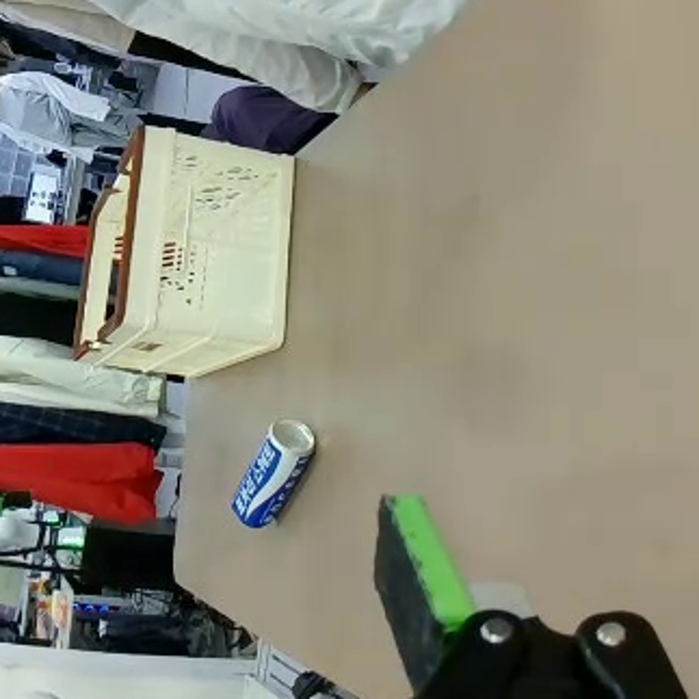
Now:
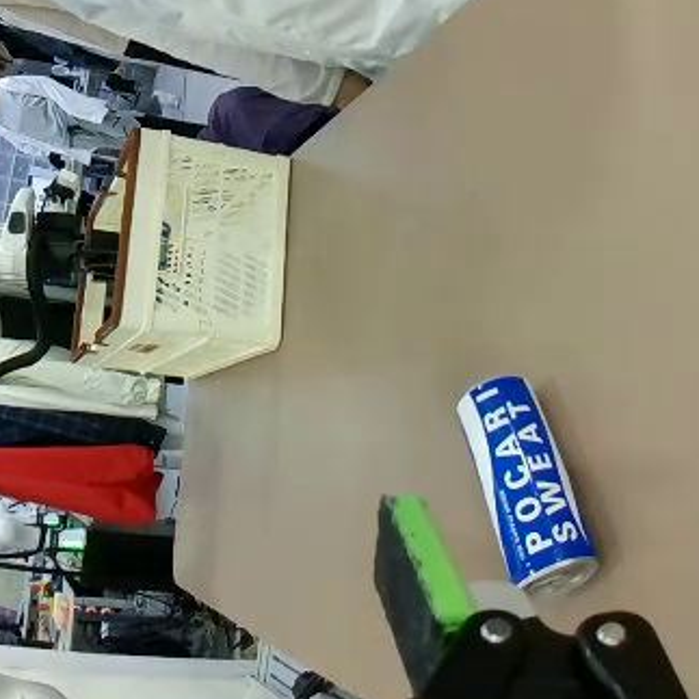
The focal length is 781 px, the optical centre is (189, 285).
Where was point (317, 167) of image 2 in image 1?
[321, 166]
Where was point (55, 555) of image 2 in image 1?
[54, 552]
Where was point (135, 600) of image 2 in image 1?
[133, 598]
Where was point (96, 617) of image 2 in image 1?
[94, 616]
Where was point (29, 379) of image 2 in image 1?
[30, 377]
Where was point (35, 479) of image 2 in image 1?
[35, 476]
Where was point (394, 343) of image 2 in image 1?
[398, 343]
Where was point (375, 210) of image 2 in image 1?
[379, 210]
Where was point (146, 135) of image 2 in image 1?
[150, 132]
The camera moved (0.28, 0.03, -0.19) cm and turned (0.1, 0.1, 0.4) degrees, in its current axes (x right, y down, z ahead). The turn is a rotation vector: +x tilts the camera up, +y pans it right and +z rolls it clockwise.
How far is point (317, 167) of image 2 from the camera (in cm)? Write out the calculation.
In image 1: (321, 166)
Lens distortion: small
With the camera's turn undone = (321, 166) rotated by (-0.1, -0.1, -0.4) degrees = (319, 167)
Parallax in x = 319 - 317 = 2 px, too small to triangulate
Estimated depth ~ 89.9 cm
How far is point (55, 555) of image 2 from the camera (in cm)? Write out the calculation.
In image 1: (54, 552)
Lens distortion: too large to triangulate
Estimated depth ~ 321.6 cm
